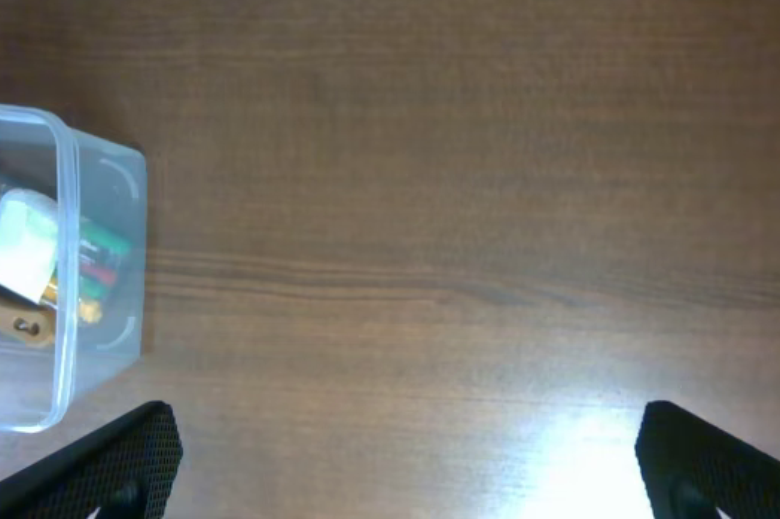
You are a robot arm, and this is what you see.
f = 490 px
Q1. Checking alignment with the container at pixel [8, 384]: does the arm go left or right?
A1. left

Q2. From the fingertips, how far forward (along the gripper axis) is the container at pixel [8, 384] (centimeters)? No need to be exact. Just the number.
A2. 23

